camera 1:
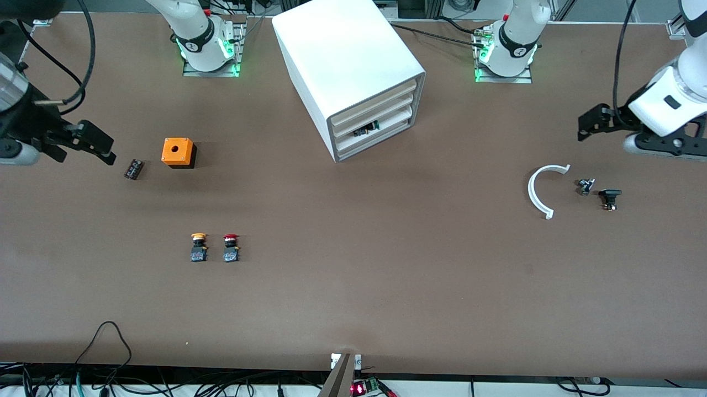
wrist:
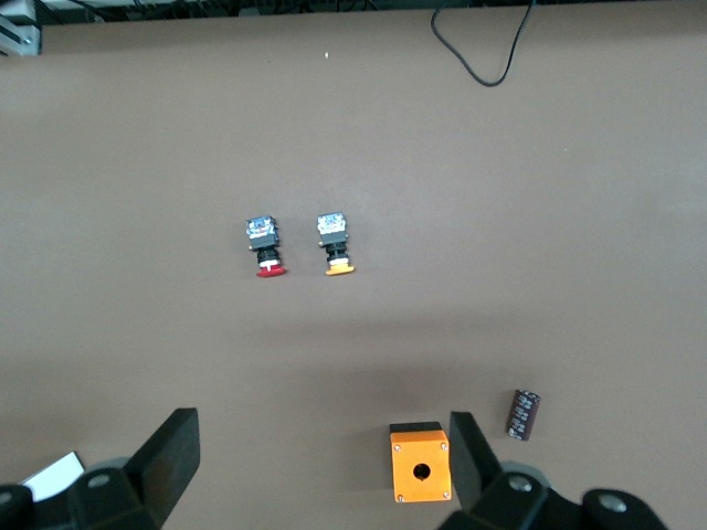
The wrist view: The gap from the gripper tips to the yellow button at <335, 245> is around 411 millimeters.
